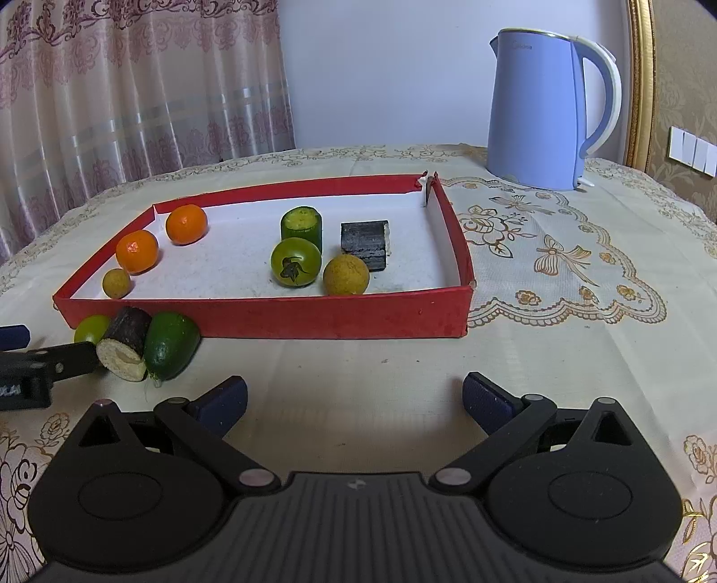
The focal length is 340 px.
Input: If the blue kettle and the green round fruit at (295, 258) were packed into a tray keeping their left-to-right order from the photo, which end would the blue kettle go in, right or left?
(A) left
(B) right
Output: B
Input: If the green round fruit at (295, 258) were shoved sideways into the blue kettle, which side of the green round fruit at (295, 258) would take the hit, left or right, as the camera sees it?
(A) left
(B) right
Output: B
Input: Suppose the gripper picks items starting from the bottom of the frame and working up. Which of the green round fruit at (295, 258) or the blue kettle does it pick first?
(A) the green round fruit
(B) the blue kettle
Output: A
Input: If I tell someone to run a cable straight from the camera to one object, which needs less cable, the blue kettle or the green round fruit at (295, 258)?
(A) the blue kettle
(B) the green round fruit
Output: B
Input: Suppose the green round fruit at (295, 258) were placed in the blue kettle's spot. Would it appear larger in the camera image than it does now?
(A) yes
(B) no
Output: B
